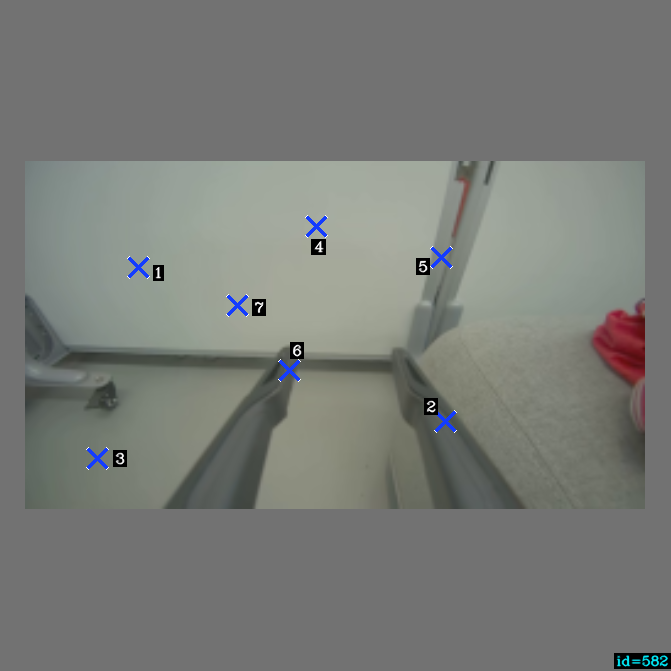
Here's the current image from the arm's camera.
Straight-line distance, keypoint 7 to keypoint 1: 21.8 cm.
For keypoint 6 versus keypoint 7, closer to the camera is keypoint 6.
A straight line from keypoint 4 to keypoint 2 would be 45.3 cm long.
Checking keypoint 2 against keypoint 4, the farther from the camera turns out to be keypoint 4.
